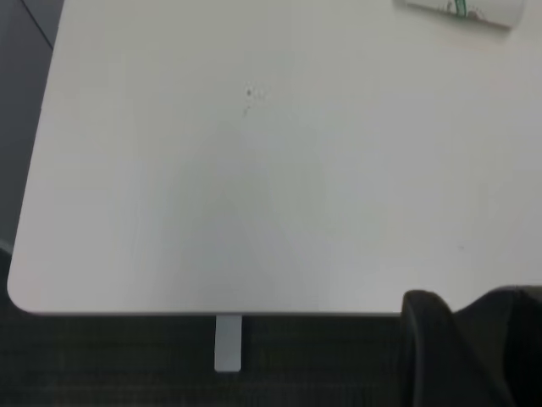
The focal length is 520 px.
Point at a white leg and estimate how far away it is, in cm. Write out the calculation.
Location: (229, 324)
Opposite edges: (215, 343), (241, 344)
Apparent size = √((241 − 215)² + (344 − 343)²) = 26 px
Real size ≈ 6.3 cm
Depth = focal length × real size / apparent size = 520 × 6.3 / 26 = 126.0 cm
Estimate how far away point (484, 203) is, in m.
0.50
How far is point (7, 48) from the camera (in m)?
0.94
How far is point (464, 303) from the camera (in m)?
0.47
